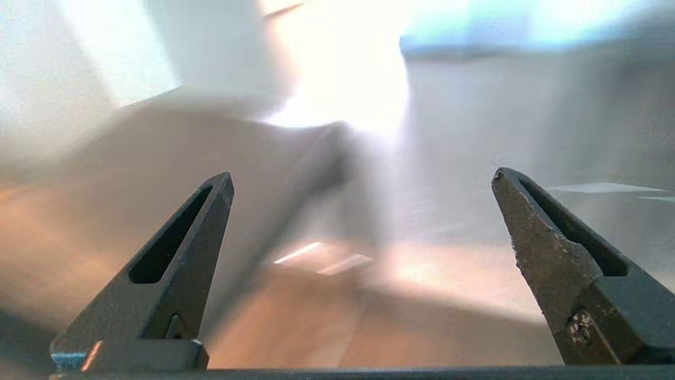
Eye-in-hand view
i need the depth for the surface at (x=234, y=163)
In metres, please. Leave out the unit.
0.407
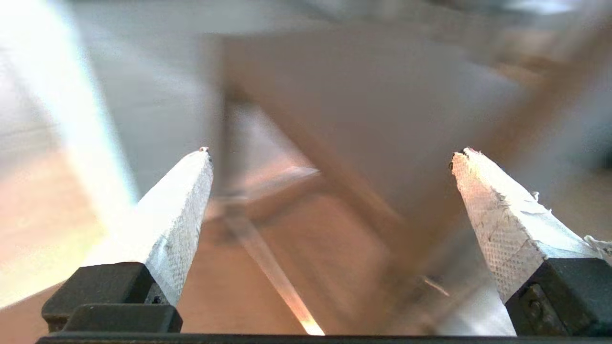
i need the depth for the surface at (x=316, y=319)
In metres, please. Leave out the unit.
0.749
